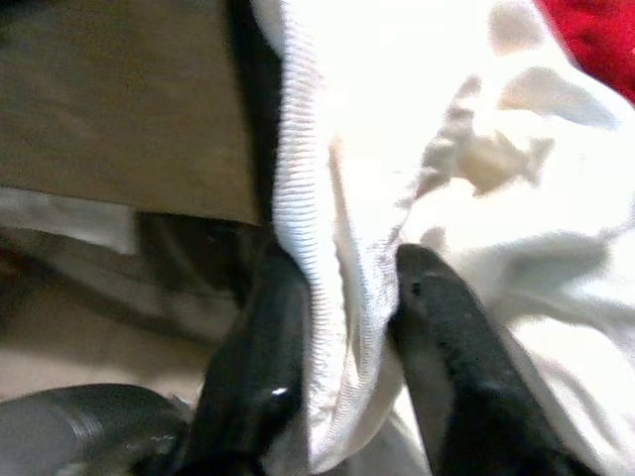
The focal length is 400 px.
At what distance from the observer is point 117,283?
996 mm

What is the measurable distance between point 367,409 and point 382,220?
43 millimetres

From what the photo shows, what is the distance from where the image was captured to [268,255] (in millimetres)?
75

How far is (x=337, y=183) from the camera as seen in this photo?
2.93 inches

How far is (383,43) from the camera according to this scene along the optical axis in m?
0.085

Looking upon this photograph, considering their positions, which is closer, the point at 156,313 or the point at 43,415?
the point at 43,415

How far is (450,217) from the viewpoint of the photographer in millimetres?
108

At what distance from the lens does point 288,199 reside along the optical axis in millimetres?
71

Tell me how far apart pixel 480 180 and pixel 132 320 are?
0.983 m

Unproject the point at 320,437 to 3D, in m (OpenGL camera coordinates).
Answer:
(0.002, -0.044, -0.085)

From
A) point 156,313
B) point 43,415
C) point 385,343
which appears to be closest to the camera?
point 385,343

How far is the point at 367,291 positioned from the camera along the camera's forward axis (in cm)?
7.5

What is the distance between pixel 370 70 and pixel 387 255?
1.52 inches

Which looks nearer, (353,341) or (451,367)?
(451,367)

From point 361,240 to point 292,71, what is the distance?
3.2cm

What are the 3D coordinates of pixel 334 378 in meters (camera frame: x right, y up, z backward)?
(0.004, -0.030, -0.082)

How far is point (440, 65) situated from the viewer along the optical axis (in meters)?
0.094

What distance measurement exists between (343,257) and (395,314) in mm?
15

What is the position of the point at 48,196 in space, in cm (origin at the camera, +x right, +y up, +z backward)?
(-27.3, 3.7, -41.4)

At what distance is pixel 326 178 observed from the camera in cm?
7.3

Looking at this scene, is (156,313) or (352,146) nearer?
(352,146)

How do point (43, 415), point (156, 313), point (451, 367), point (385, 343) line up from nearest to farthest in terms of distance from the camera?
point (451, 367)
point (385, 343)
point (43, 415)
point (156, 313)

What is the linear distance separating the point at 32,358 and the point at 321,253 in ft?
3.652
